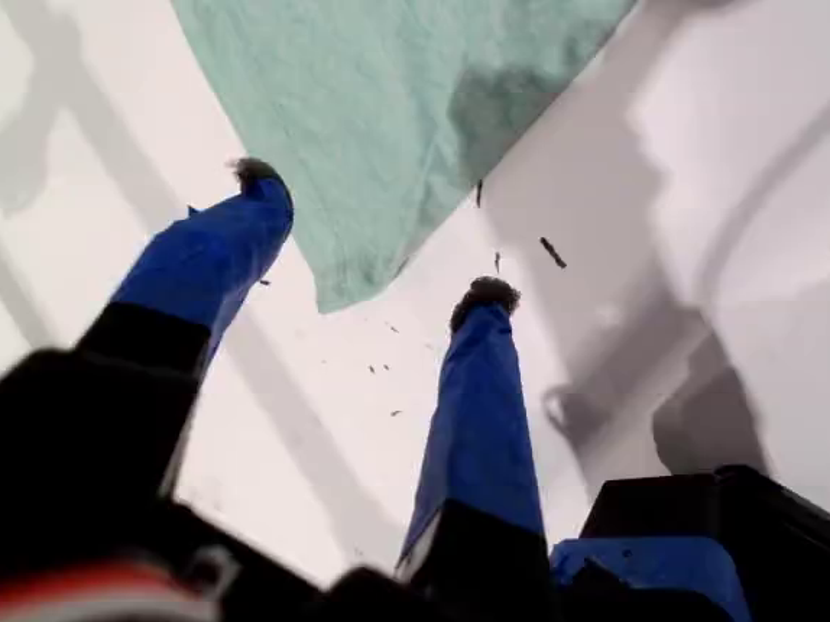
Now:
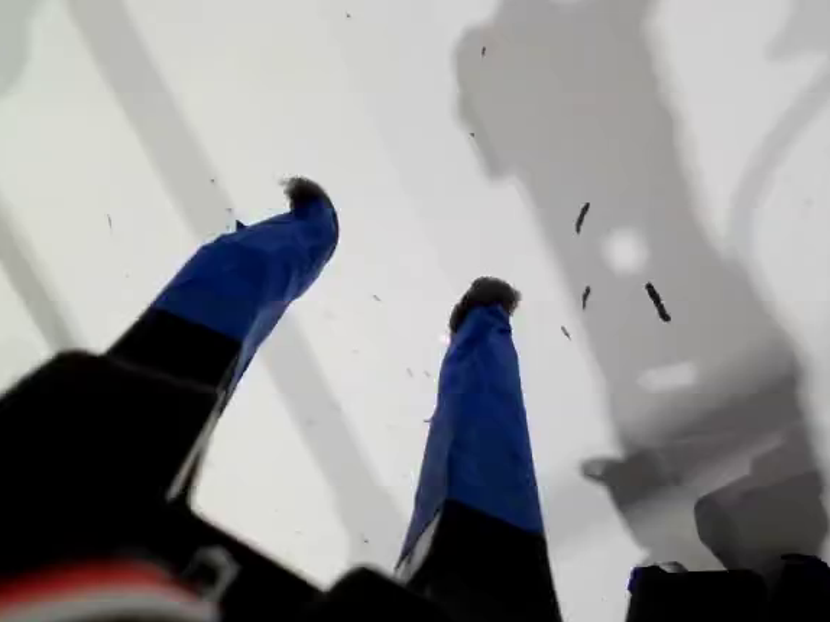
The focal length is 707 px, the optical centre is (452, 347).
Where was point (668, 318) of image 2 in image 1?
[564, 265]
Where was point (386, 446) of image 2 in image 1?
[356, 447]
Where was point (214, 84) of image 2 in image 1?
[184, 144]
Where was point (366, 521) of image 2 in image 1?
[349, 535]
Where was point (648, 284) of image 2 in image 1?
[542, 238]
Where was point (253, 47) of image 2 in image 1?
[211, 106]
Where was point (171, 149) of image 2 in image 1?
[154, 207]
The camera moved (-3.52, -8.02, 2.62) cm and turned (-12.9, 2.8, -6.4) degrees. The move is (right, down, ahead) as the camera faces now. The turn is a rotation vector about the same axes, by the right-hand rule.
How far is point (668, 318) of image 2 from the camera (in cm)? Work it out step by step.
Same point in image 1: (564, 265)
Lens distortion: small
Without the rotation = (564, 265) rotated by (12.9, -2.8, 6.4) degrees = (552, 110)
Disparity in y = 110 - 318 = -208 px
Pixels from centre = 110 - 347 = -237 px
Depth = (focal length · move down - pixels from centre · move ahead) / disparity = (707 · (-8.02) - (-237) · 2.62) / (-208) = (-5670.14 - (-620.94)) / (-208) = -5049.2 / (-208) = 24.3 cm
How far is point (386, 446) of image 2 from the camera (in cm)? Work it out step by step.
Same point in image 1: (356, 447)
Lens distortion: small
Without the rotation = (356, 447) rotated by (12.9, -2.8, 6.4) degrees = (319, 274)
Disparity in y = 274 - 446 = -172 px
Pixels from centre = 274 - 347 = -73 px
Depth = (focal length · move down - pixels from centre · move ahead) / disparity = (707 · (-8.02) - (-73) · 2.62) / (-172) = (-5670.14 - (-191.26)) / (-172) = -5478.88 / (-172) = 31.9 cm
